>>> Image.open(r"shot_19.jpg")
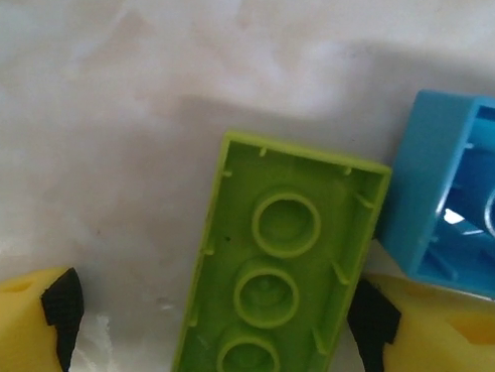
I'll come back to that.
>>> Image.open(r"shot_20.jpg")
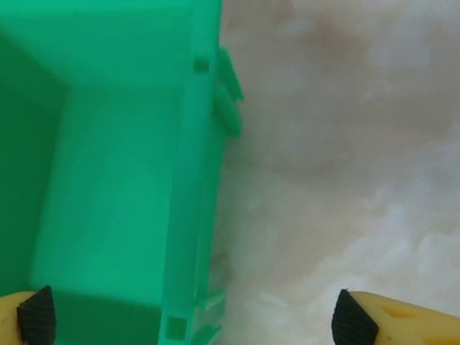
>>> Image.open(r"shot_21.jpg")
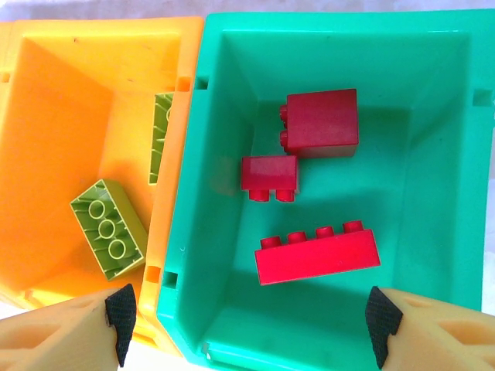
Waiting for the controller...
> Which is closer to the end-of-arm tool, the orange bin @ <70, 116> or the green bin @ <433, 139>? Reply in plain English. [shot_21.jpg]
Between the orange bin @ <70, 116> and the green bin @ <433, 139>, the end effector is closest to the green bin.
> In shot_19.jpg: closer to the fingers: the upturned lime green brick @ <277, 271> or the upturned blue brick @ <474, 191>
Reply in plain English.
Between the upturned lime green brick @ <277, 271> and the upturned blue brick @ <474, 191>, the closer to the fingers is the upturned lime green brick.
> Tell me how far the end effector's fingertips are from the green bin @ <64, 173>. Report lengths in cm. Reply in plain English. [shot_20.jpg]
Measured from the fingertips, the green bin @ <64, 173> is 16.1 cm away.
